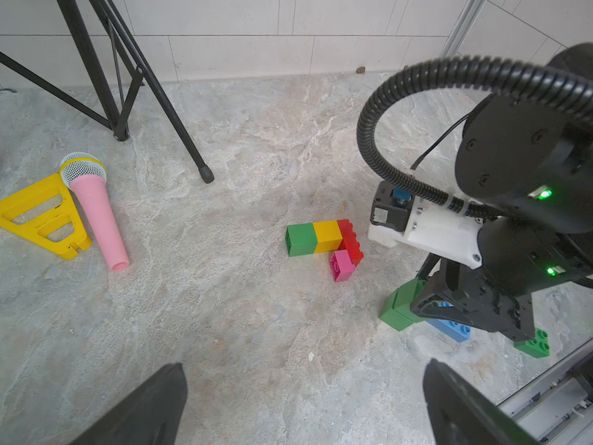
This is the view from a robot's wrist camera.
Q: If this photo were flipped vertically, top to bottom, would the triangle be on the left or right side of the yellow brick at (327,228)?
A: left
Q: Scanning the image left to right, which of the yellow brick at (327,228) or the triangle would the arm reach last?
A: the yellow brick
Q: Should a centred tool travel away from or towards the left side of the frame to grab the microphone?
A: towards
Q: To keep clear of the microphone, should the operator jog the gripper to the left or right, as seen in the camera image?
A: right
